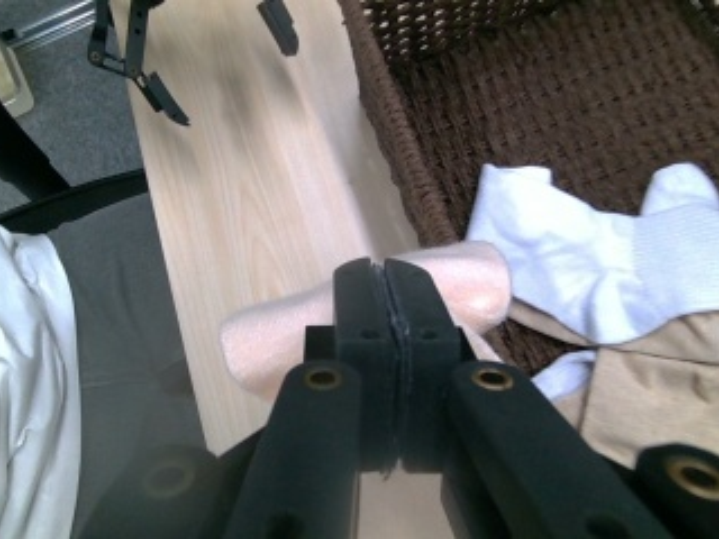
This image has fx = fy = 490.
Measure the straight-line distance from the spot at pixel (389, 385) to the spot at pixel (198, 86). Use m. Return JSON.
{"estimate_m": 0.382}

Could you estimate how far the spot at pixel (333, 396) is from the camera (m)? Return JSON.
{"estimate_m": 0.067}

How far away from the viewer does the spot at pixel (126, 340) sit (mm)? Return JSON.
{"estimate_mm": 424}

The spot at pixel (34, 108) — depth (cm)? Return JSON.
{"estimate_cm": 121.4}

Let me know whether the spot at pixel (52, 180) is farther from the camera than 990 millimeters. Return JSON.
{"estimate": false}

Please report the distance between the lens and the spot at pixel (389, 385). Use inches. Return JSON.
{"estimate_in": 3.2}

